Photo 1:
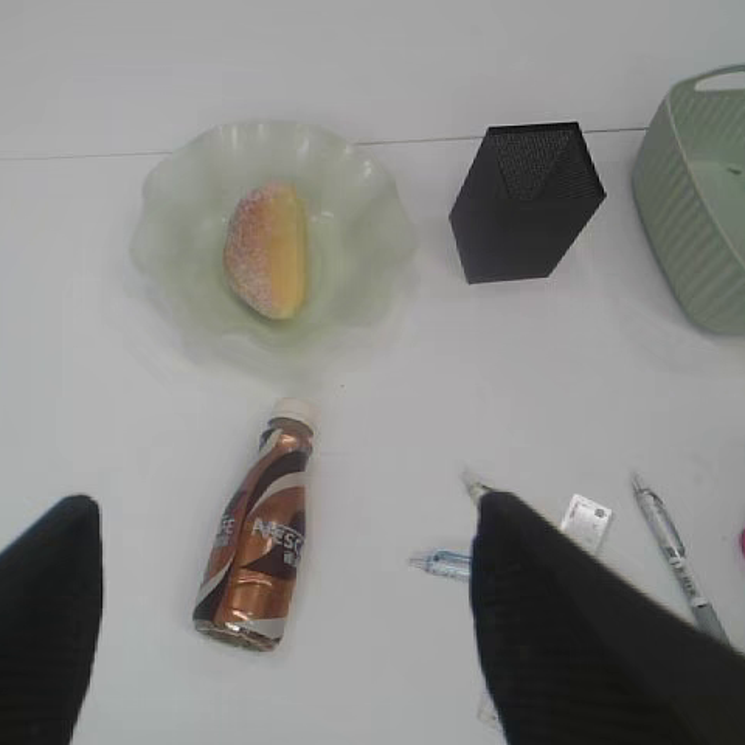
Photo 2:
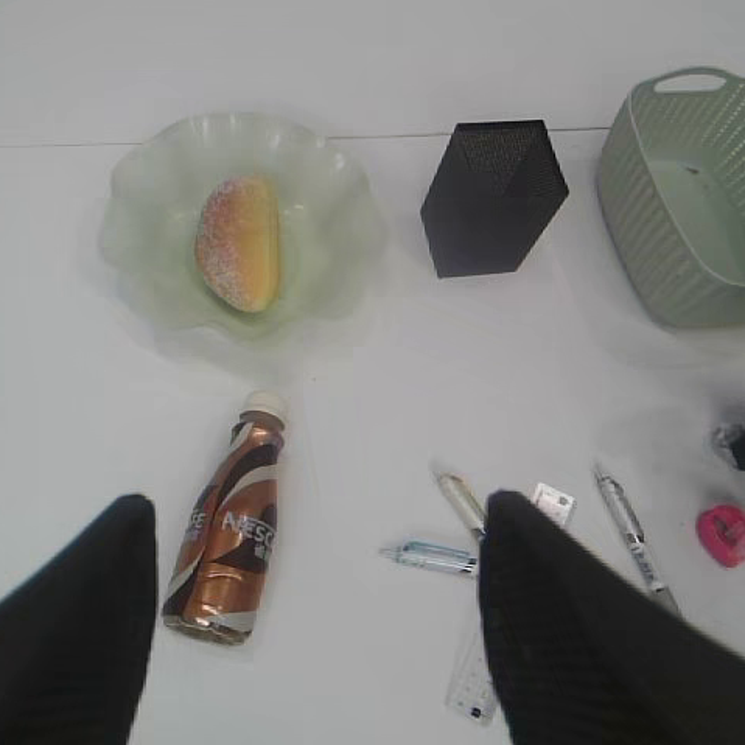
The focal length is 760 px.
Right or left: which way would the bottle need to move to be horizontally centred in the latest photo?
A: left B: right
B
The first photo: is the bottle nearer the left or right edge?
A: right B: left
B
